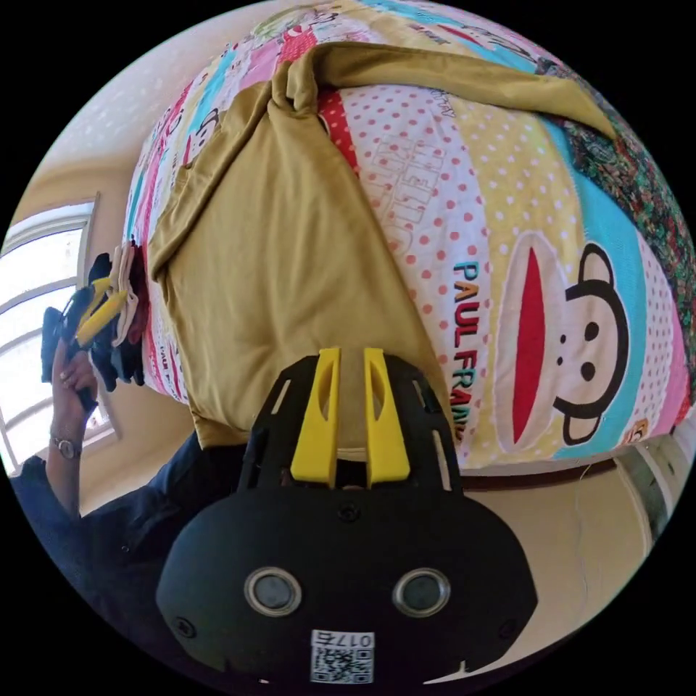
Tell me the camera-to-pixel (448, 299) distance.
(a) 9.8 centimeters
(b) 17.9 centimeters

b

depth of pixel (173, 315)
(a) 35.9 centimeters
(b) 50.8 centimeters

a

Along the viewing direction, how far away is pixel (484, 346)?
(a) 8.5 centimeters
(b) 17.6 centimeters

b

